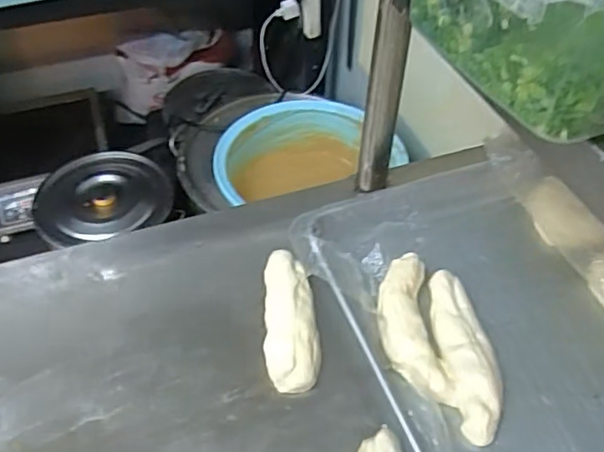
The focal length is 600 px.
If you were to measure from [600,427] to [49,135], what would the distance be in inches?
64.29

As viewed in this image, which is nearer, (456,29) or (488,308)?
(456,29)

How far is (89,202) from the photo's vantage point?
1.372 m

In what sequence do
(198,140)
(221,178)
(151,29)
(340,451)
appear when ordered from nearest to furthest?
(340,451) → (221,178) → (198,140) → (151,29)

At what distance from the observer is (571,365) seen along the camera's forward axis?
625 mm

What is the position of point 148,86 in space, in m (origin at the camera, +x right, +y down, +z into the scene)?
(-0.471, -0.429, 1.829)

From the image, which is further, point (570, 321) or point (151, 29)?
point (151, 29)

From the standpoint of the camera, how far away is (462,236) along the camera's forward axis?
2.322ft

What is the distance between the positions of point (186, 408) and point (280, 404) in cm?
8.9

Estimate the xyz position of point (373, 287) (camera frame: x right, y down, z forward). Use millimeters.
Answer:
(77, 66, 660)

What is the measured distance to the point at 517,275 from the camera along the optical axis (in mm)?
690

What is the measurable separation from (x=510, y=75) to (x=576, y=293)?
0.377m

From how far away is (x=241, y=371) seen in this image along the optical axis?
1.943ft

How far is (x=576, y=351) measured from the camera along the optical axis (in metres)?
0.634

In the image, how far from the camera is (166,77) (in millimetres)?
1796

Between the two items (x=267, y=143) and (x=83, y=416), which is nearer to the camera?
(x=83, y=416)

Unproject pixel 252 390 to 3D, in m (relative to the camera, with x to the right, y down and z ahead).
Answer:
(-0.048, 0.159, 0.581)

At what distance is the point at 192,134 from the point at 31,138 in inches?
24.44

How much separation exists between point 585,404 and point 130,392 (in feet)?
1.437

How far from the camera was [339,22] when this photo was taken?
1.364 metres

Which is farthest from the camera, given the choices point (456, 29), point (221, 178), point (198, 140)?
point (198, 140)

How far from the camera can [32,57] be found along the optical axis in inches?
69.97

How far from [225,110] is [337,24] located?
342 millimetres
